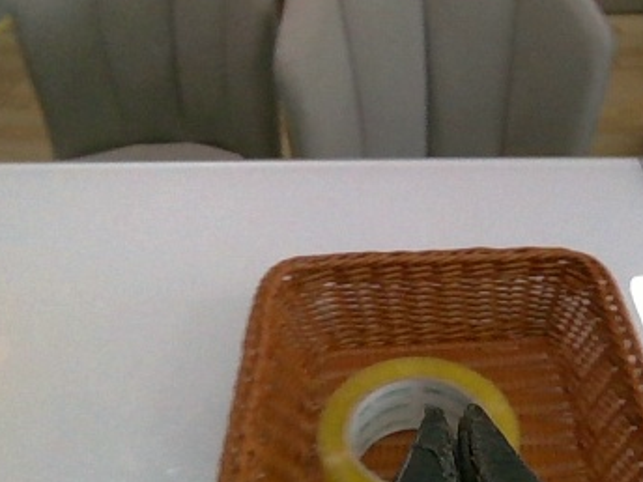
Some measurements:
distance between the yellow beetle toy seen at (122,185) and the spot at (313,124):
not in view
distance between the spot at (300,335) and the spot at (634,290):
28.4 cm
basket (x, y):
(582,367)
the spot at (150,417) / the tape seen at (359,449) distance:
16.5 cm
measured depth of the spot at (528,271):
51.9 cm
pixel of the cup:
not in this picture
